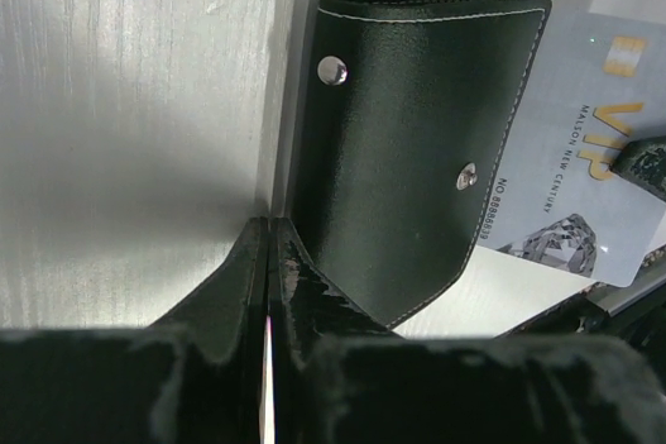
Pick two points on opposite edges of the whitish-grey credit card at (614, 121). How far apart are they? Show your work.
True span: about 8.1 cm
Edge pixels: (566, 269), (647, 23)
Span in pixels = sqrt((647 - 566)^2 + (269 - 23)^2) = 259 px
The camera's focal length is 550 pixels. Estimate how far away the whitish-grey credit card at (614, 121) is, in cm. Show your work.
Distance = focal length * true span / span in pixels = 550 * 8.1 / 259 = 17.2 cm
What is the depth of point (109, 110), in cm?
11.2
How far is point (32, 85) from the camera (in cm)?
10.1
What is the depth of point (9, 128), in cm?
10.2
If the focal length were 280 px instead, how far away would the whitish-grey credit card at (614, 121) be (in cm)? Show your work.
Distance = focal length * true span / span in pixels = 280 * 8.1 / 259 = 8.8 cm
